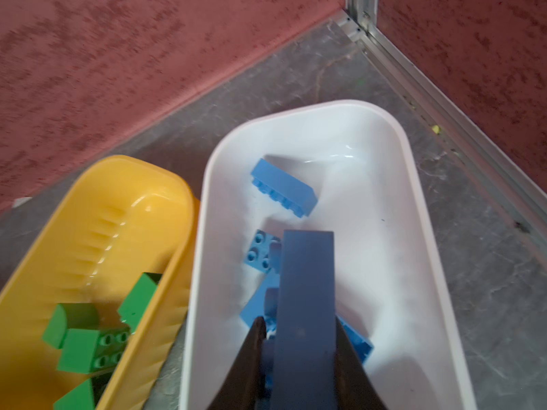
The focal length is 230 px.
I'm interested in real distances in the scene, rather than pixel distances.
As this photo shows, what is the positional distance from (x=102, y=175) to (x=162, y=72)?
0.540 ft

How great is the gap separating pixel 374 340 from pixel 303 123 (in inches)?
6.99

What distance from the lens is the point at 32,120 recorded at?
1.087 feet

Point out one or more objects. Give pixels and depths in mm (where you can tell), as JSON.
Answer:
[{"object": "yellow tub", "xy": [109, 219], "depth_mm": 291}, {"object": "white tub", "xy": [403, 219]}, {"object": "long blue brick", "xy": [306, 284], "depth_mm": 79}]

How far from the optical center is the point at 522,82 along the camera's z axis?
186 mm

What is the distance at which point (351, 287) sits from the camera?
0.638ft

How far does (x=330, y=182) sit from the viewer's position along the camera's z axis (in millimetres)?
230

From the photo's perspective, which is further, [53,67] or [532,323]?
[53,67]

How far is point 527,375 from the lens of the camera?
145 millimetres

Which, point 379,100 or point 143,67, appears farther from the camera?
point 143,67

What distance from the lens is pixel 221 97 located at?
33.1 centimetres

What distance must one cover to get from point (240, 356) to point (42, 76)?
1.286ft

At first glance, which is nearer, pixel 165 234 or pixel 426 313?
pixel 426 313

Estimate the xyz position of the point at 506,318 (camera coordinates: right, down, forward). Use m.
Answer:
(0.170, 0.078, 0.157)

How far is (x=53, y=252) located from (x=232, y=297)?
19.8 centimetres

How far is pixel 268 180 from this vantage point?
22.0cm

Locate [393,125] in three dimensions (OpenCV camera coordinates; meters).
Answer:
(0.089, -0.055, 0.162)

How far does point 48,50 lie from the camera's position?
27.6 centimetres
